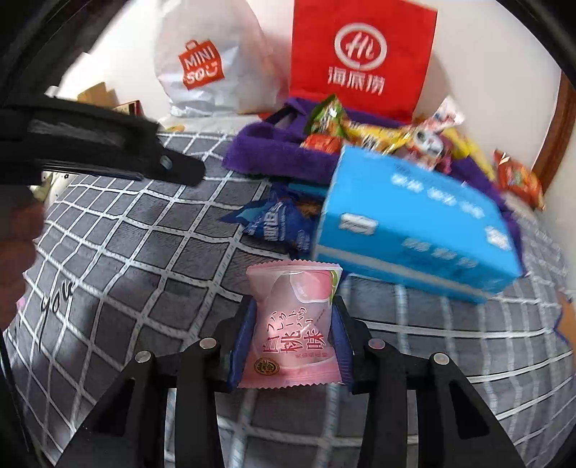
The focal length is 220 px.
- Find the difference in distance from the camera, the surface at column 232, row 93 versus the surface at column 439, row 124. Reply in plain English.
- By about 118 mm.
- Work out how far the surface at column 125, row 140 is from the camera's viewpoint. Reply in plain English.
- 53 mm.
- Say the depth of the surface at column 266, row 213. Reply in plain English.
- 167 mm or so.
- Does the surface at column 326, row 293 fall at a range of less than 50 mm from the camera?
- Nope
